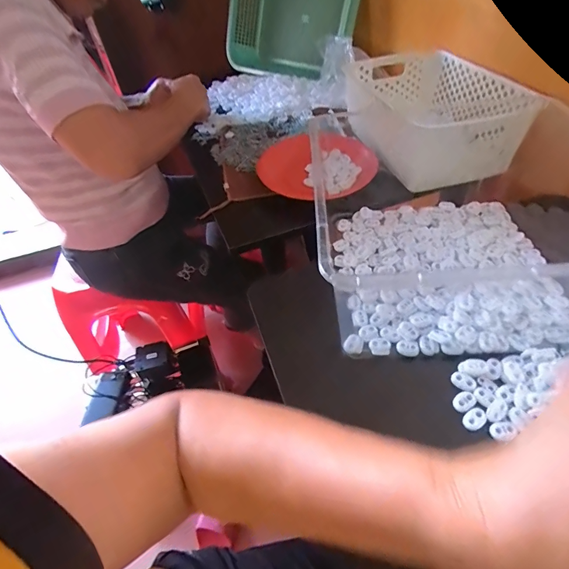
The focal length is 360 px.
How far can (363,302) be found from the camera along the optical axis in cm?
41.8

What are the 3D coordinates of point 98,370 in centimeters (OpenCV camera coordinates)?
(-43.4, 20.1, 84.2)

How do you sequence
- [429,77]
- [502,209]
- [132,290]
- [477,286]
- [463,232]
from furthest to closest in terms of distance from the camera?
[132,290], [429,77], [502,209], [463,232], [477,286]

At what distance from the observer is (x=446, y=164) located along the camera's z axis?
523 mm

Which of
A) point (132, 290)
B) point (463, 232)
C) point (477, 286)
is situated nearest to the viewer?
point (477, 286)

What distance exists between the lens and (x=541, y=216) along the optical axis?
20.14 inches

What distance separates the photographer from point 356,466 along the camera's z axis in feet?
0.619

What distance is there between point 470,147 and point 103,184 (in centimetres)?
62.4

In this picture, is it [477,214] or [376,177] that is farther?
[376,177]

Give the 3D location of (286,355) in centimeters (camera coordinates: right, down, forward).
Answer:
(0.3, 10.2, 51.8)

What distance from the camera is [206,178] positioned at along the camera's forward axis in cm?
73.6

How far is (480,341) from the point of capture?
36.8 centimetres

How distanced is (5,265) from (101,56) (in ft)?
3.146

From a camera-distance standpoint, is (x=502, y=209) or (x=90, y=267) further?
(x=90, y=267)

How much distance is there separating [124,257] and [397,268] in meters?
0.580

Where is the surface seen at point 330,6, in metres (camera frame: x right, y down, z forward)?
(0.148, -0.908, 1.181)

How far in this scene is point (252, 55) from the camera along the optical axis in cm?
115.5

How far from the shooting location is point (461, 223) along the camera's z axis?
1.609 ft

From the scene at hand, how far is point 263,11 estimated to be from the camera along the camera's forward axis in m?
1.095

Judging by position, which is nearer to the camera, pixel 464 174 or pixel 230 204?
pixel 464 174

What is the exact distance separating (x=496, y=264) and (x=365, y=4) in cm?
80.3

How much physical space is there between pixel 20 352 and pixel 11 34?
1740mm

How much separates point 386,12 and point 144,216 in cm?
74.4
